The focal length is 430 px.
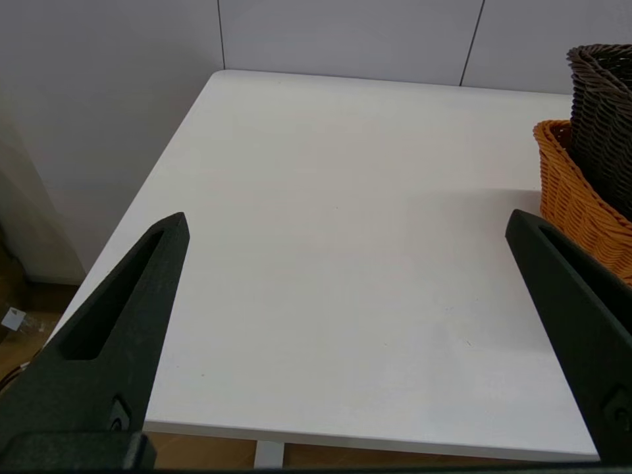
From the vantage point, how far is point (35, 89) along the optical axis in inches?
29.41

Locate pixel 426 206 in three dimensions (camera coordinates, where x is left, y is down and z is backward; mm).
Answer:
(-124, -34, -472)

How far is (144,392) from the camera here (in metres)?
0.084

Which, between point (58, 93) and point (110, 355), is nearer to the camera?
point (110, 355)

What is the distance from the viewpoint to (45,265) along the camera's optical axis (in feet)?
3.504

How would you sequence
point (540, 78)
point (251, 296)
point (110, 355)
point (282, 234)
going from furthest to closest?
1. point (540, 78)
2. point (282, 234)
3. point (251, 296)
4. point (110, 355)

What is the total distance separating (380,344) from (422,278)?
8.8 centimetres

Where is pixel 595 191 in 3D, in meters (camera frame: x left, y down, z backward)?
(-0.250, -0.040, -0.374)

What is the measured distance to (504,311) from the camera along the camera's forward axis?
0.368 m

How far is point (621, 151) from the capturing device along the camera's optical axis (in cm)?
33.8

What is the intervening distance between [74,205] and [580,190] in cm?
93.8

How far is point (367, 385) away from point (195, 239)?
21.2 cm

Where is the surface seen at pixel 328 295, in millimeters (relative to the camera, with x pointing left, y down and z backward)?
(-11, 51, -368)

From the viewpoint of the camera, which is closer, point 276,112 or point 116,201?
point 276,112

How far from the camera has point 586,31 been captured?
664mm

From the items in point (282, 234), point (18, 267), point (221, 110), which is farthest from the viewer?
point (18, 267)

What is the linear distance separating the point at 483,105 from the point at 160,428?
2.125 ft

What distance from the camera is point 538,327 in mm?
356

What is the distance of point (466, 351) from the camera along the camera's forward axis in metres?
0.335

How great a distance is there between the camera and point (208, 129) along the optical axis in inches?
22.17

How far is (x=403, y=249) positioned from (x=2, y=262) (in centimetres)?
101.5

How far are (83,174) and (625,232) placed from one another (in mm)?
903
